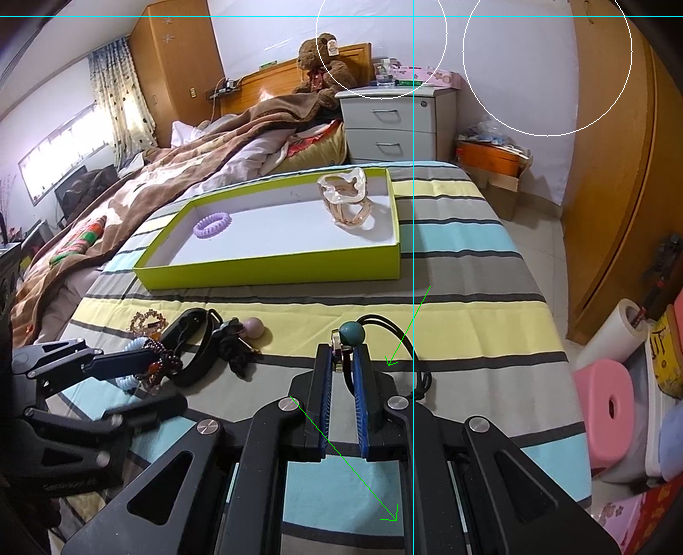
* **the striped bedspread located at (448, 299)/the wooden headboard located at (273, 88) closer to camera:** The striped bedspread
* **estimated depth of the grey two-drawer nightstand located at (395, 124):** 828 mm
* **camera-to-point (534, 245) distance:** 893 mm
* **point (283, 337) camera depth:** 177 mm
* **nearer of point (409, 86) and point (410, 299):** Point (410, 299)
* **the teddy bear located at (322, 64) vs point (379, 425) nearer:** Point (379, 425)
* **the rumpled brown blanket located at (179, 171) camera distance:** 885 mm
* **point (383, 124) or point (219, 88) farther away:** Point (219, 88)
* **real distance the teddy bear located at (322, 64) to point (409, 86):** 429 mm
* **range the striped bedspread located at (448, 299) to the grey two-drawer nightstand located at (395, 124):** 903 mm
